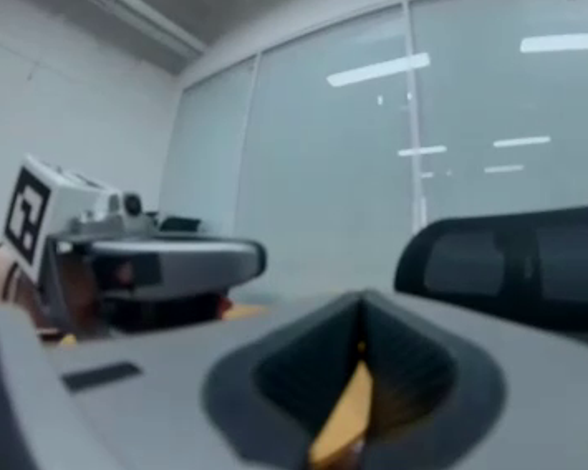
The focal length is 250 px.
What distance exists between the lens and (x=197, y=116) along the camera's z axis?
1.94m

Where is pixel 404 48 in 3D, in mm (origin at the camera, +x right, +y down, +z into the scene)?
(508, -894, 902)

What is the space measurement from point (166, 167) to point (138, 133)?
1.388 feet

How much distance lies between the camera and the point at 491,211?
29.32 inches

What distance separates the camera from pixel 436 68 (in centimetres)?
82.6

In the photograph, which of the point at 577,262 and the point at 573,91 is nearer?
the point at 577,262

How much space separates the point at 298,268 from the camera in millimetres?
1249

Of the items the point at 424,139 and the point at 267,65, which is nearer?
the point at 424,139

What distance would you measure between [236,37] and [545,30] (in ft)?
7.36

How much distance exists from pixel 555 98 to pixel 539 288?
0.94m

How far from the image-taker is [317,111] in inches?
47.43

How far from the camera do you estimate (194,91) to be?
205.3 centimetres

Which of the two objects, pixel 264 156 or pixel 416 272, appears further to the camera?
pixel 264 156

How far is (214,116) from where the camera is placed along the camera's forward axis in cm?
178.5

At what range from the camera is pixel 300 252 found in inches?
48.91

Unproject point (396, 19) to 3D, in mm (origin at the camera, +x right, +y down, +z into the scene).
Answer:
(494, -1128, 917)

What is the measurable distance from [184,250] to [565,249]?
40.6 cm

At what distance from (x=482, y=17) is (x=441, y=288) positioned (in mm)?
1294

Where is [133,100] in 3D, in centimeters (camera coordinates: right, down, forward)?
(-157.6, -114.7, 202.7)

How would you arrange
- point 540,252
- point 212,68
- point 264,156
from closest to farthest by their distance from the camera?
point 540,252 → point 264,156 → point 212,68

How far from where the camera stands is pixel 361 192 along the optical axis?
1.05 meters

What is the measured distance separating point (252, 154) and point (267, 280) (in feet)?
2.41

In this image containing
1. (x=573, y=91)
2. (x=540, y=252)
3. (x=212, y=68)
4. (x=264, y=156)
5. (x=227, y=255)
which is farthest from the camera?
(x=212, y=68)
